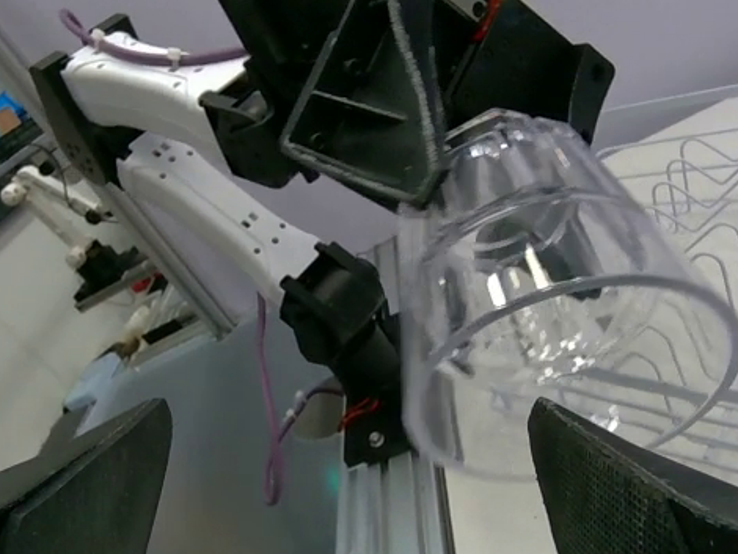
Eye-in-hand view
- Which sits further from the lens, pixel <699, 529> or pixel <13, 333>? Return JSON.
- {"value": "pixel <13, 333>"}
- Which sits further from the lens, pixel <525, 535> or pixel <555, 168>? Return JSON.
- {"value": "pixel <525, 535>"}
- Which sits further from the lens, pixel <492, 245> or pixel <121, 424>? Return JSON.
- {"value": "pixel <492, 245>"}
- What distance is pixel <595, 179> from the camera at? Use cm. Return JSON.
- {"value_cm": 17.0}
